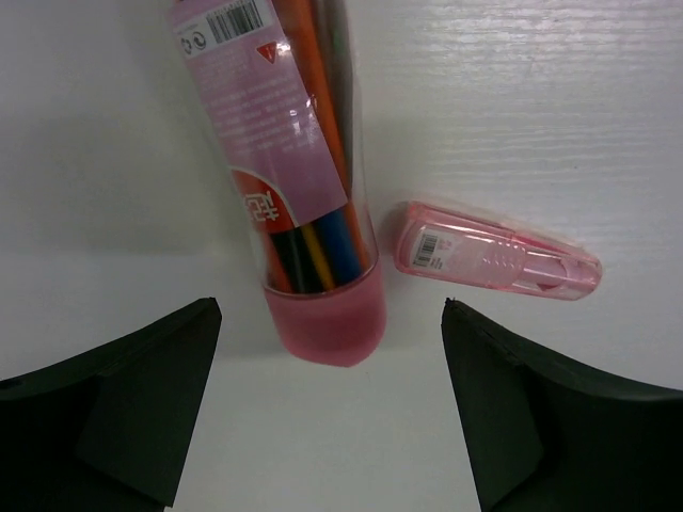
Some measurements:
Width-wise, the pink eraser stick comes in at 25 mm.
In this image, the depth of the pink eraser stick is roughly 155 mm.
